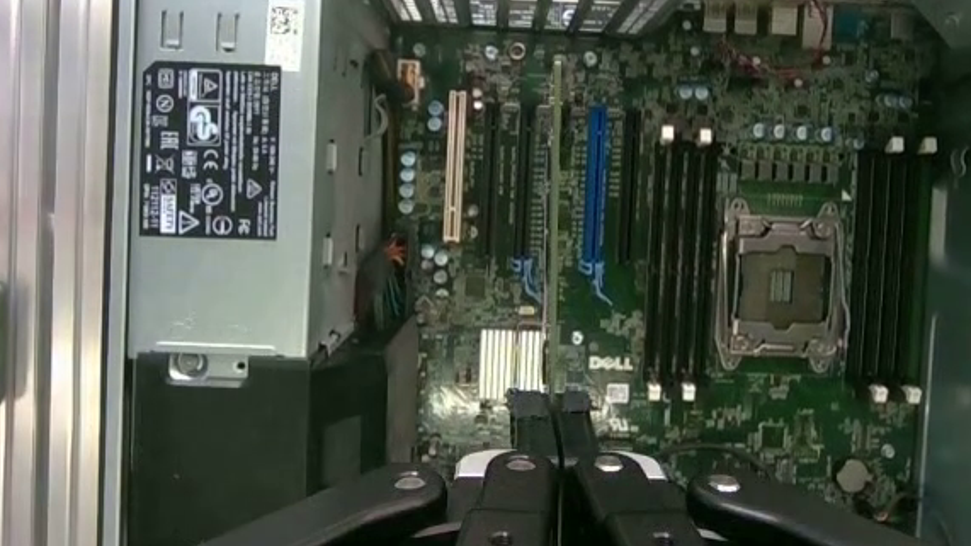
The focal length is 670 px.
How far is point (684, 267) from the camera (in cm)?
39.6
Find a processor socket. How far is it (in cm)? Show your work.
Position in the image: (779, 274)
Opposite edges: (780, 356), (785, 218)
Apparent size = √((785 - 780)² + (356 - 218)²) = 138 px
Actual size ≈ 8.2 cm
Depth = focal length · actual size / apparent size = 670 · 8.2 / 138 = 39.8 cm
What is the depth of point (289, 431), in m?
0.246
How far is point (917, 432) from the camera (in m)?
0.403
